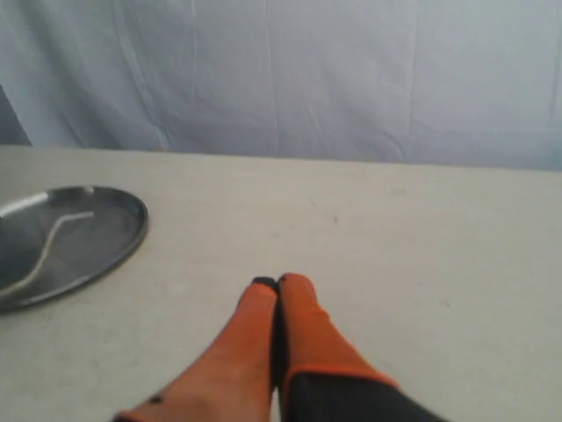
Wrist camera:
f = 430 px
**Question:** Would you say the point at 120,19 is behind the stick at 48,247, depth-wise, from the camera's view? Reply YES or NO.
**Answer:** YES

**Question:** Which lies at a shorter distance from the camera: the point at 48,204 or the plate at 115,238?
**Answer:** The plate at 115,238

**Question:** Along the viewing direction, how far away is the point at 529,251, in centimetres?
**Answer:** 47.5 centimetres

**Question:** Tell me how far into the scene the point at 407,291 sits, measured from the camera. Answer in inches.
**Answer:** 17.0 inches

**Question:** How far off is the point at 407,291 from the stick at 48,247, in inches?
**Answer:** 16.5 inches

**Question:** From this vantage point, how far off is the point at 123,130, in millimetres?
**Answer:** 904 millimetres

